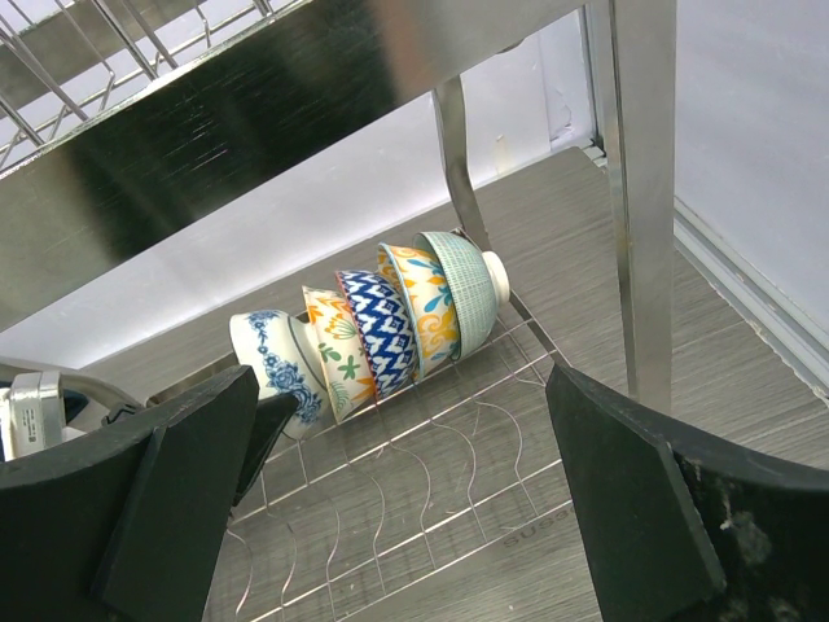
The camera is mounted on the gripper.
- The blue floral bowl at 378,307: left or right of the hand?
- Left.
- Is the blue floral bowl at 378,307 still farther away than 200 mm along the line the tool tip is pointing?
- No.
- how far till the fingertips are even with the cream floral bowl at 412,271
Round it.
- 0.19 m.
